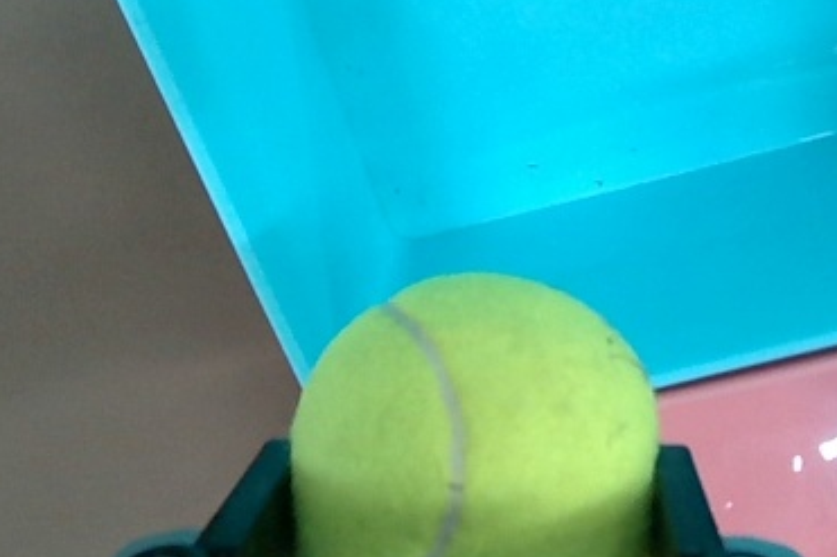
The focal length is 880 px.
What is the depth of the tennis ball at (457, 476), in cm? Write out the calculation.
True size ≈ 5.8 cm
Opposite edges: (294, 476), (653, 476)
Size in pixels = 653 − 294 = 359 px
Depth = focal length × true size ÷ size in pixels = 880 × 5.8 ÷ 359 = 14.2 cm
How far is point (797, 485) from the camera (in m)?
0.407
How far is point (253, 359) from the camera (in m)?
0.349
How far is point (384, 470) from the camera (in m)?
0.132
